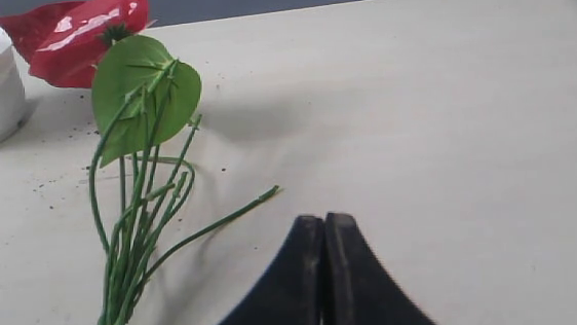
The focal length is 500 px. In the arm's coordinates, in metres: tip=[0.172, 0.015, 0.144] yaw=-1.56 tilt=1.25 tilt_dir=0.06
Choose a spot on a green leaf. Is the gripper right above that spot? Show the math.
Green leaf: at (138, 64)
Where the gripper would land: below the picture
Offset right in the picture ~ -0.146 m
Offset up in the picture ~ 0.237 m
Picture right, in the arm's axes = (cos(yaw), sin(yaw)) = (cos(-1.56), sin(-1.56)) = (0.011, -1.000)
Picture up, in the arm's axes = (-sin(yaw), cos(yaw)) = (1.000, 0.011)
Move = offset right * picture right + offset up * picture up = -0.146 * (0.011, -1.000) + 0.237 * (1.000, 0.011) = (0.235, 0.149) m
New position = tip + move = (0.172, 0.015) + (0.235, 0.149) = (0.407, 0.164) m
Length of the move = sqrt(0.235**2 + 0.149**2) = 0.278 m
Lined up (within 0.02 m)? 0.278 >= 0.02, so no
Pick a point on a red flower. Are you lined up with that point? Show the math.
Red flower: at (65, 38)
Where the gripper would land: below the picture
Offset right in the picture ~ -0.227 m
Offset up in the picture ~ 0.294 m
Picture right, in the arm's axes = (cos(yaw), sin(yaw)) = (cos(-1.56), sin(-1.56)) = (0.011, -1.000)
Picture up, in the arm's axes = (-sin(yaw), cos(yaw)) = (1.000, 0.011)
Move = offset right * picture right + offset up * picture up = -0.227 * (0.011, -1.000) + 0.294 * (1.000, 0.011) = (0.292, 0.230) m
New position = tip + move = (0.172, 0.015) + (0.292, 0.230) = (0.464, 0.245) m
Length of the move = sqrt(0.292**2 + 0.230**2) = 0.372 m
Lined up (within 0.02 m)? 0.372 >= 0.02, so no
